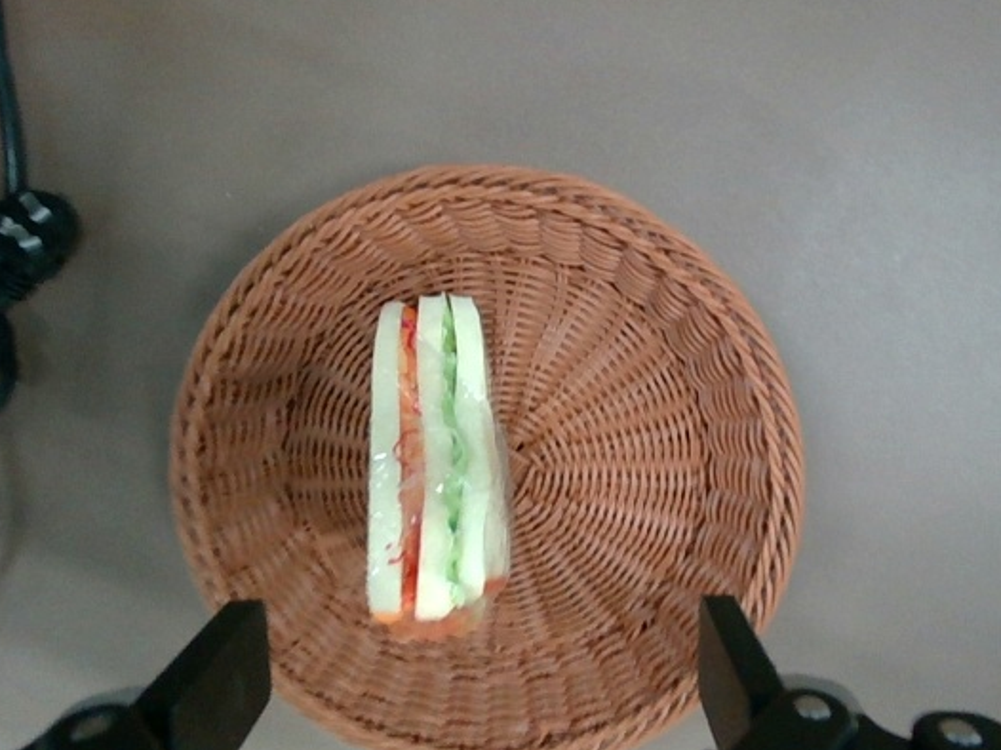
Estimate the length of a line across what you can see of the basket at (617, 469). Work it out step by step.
Physical size ≈ 28.7 cm
Edges: (294, 227), (687, 709)
Size in the image = sqrt((687 - 294)^2 + (709 - 227)^2) = 622 px
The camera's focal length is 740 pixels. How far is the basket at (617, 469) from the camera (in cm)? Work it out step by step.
Depth = focal length * physical size / size in the image = 740 * 28.7 / 622 = 34.1 cm
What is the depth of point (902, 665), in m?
0.41
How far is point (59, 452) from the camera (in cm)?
39.6
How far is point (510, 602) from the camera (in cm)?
38.7
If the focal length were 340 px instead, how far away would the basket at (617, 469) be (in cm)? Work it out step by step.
Depth = focal length * physical size / size in the image = 340 * 28.7 / 622 = 15.7 cm
